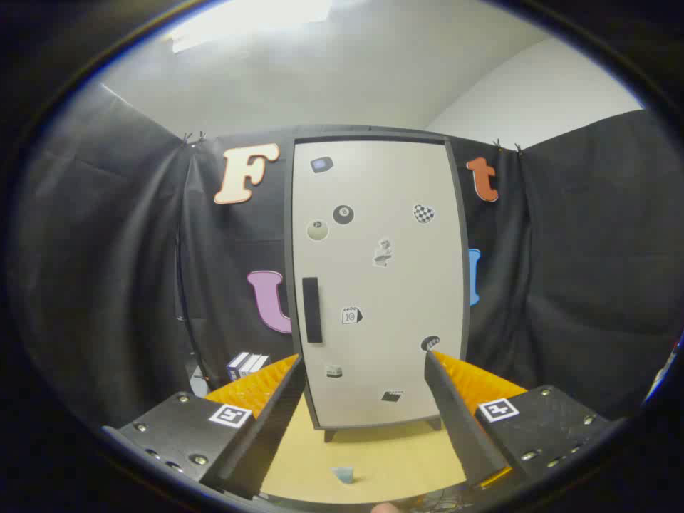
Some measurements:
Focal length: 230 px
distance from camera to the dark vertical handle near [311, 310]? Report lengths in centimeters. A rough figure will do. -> around 44 cm
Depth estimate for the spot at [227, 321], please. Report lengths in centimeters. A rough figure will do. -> around 96 cm
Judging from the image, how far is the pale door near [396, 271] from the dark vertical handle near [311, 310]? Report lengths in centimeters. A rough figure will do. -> around 19 cm
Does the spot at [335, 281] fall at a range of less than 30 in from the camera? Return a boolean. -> true
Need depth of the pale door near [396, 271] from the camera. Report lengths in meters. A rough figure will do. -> around 0.45 m
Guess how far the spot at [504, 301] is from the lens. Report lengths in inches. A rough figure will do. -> around 37 in
